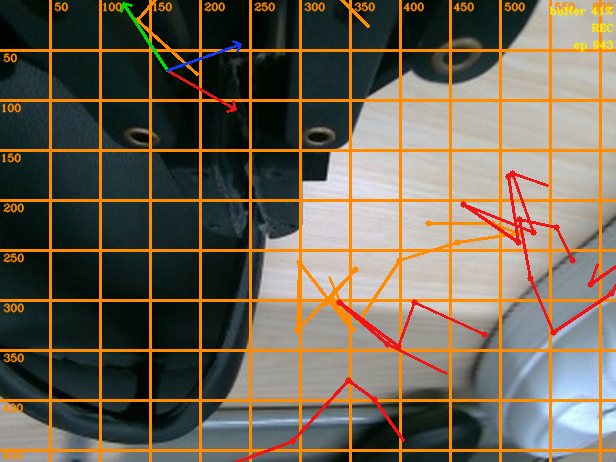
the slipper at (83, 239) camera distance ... 6.4 inches.
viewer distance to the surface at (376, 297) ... 8.9 inches.
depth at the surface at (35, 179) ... 5.3 inches.
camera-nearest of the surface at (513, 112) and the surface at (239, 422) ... The surface at (513, 112).
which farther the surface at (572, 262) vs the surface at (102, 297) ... The surface at (572, 262).
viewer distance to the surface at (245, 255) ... 4.7 inches.
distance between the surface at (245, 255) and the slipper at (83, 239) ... 3.2 inches.
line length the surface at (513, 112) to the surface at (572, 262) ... 4.6 inches.
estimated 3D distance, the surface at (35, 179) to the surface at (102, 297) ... 2.5 inches.
